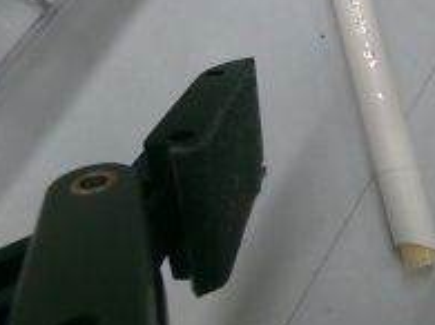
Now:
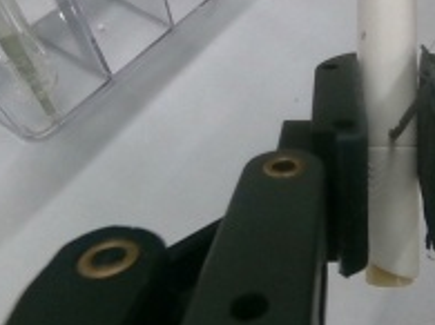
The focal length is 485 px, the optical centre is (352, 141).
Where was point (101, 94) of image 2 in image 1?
[38, 33]
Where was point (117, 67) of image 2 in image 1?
out of view
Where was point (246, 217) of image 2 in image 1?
on the gripper
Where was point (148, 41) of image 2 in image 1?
out of view
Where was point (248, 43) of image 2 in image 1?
out of view
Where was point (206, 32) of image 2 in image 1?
out of view
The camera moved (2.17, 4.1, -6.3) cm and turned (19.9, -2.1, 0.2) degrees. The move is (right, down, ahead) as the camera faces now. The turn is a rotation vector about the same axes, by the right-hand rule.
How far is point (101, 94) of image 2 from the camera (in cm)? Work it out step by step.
Same point in image 1: (38, 33)
Lens distortion: small
Corrected for the turn = (38, 33) rotated by (-19.9, 2.1, -0.2) degrees = (67, 205)
Shift in y = 205 - 94 = 111 px
Pixels from centre = 205 - 141 = 64 px
Depth = (focal length · move down - pixels from centre · move ahead) / shift = (485 · 4.1 - 64 · (-6.3)) / 111 = (1988.5 - (-403.2)) / 111 = 2391.7 / 111 = 21.5 cm
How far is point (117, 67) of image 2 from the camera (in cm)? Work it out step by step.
Same point in image 1: out of view, so can't triangulate
Depth by eye ≈ 22.2 cm
